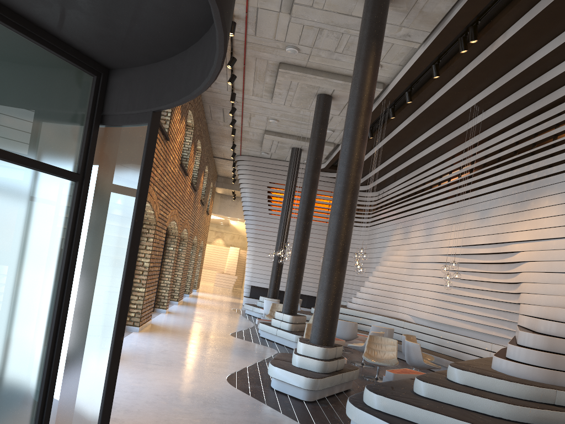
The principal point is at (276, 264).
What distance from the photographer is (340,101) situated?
11896 mm

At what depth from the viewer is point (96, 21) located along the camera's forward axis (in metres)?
2.35

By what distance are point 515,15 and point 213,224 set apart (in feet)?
113

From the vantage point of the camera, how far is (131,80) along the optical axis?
2.87 m

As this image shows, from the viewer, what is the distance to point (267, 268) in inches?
795

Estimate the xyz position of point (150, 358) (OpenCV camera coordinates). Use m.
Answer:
(-1.98, 1.47, 7.66)

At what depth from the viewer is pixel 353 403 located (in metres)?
5.38

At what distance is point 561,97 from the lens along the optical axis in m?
7.96

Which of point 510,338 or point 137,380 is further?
point 510,338

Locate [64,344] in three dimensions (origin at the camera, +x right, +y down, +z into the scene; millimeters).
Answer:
(-1308, 494, 3002)

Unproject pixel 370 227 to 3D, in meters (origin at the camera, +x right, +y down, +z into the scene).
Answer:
(3.59, -1.41, 18.64)

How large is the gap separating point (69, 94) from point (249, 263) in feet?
58.0

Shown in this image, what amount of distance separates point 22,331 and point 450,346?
10.2 meters

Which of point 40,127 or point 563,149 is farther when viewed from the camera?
point 563,149

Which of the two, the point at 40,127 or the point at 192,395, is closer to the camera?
the point at 40,127

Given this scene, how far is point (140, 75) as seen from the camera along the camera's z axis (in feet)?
9.27

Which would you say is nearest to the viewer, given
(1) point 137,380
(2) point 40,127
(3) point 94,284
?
(2) point 40,127

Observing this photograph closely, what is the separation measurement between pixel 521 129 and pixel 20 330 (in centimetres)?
937

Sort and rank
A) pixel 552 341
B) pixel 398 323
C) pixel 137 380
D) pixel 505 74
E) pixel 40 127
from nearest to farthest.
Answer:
pixel 40 127 → pixel 552 341 → pixel 137 380 → pixel 505 74 → pixel 398 323

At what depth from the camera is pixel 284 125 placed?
15038 millimetres

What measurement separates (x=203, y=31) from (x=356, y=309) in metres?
13.0

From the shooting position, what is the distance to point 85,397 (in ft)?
9.40

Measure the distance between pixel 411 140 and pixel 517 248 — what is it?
220 inches
